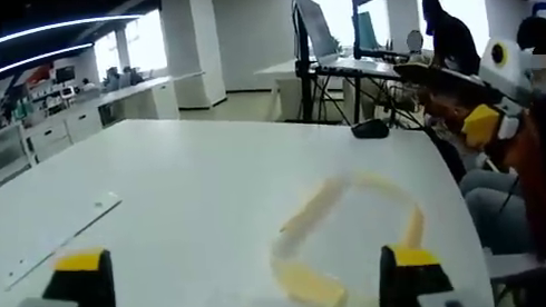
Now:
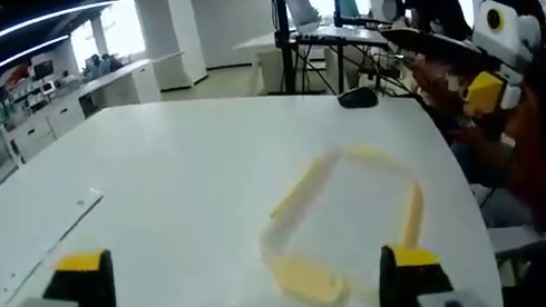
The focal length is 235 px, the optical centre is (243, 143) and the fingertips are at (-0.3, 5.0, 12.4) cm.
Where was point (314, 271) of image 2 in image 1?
[319, 280]
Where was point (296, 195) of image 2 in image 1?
[306, 213]
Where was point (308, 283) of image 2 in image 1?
[312, 289]
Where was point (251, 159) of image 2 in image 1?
[266, 180]
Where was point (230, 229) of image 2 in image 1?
[241, 240]
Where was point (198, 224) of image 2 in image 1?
[212, 233]
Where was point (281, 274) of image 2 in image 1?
[287, 280]
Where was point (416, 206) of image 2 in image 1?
[416, 228]
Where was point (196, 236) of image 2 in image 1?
[209, 244]
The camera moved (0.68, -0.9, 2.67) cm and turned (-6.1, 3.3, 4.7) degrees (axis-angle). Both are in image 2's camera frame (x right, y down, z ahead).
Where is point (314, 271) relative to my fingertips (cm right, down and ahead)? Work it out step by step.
Same point in image 1: (319, 280)
Lens distortion: too large to triangulate
Estimated depth: about 17.7 cm
Right of the camera: about 6.2 cm
Down from the camera: about 11.3 cm
From the fingertips = (right, down, depth) - fingertips = (6.2, 11.3, 17.7) - (-0.3, 5.0, 12.4) = (6.5, 6.3, 5.3) cm
Would closing now pinch that exact spot? no
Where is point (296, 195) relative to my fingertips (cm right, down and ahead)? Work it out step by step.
Same point in image 1: (306, 213)
Lens distortion: too large to triangulate
Estimated depth: about 26.8 cm
Right of the camera: about 6.3 cm
Down from the camera: about 6.2 cm
From the fingertips = (right, down, depth) - fingertips = (6.3, 6.2, 26.8) - (-0.3, 5.0, 12.4) = (6.6, 1.2, 14.4) cm
Would closing now pinch that exact spot? no
